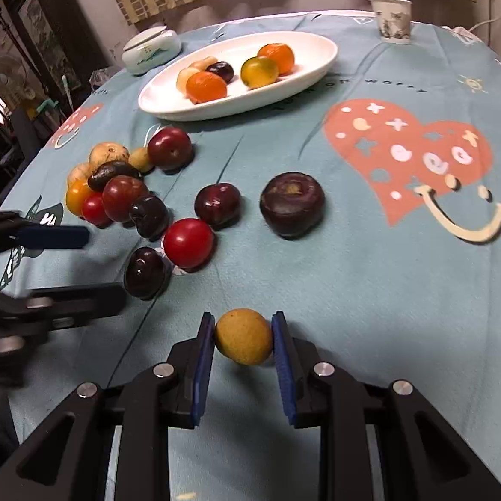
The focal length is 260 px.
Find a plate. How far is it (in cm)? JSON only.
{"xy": [315, 52], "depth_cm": 25.4}
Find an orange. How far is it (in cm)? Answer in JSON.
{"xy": [280, 54], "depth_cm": 23.1}
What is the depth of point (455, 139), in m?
0.153
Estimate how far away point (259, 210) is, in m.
0.176
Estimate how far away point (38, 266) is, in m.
0.222
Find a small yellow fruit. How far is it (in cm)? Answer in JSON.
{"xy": [242, 332], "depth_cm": 10.6}
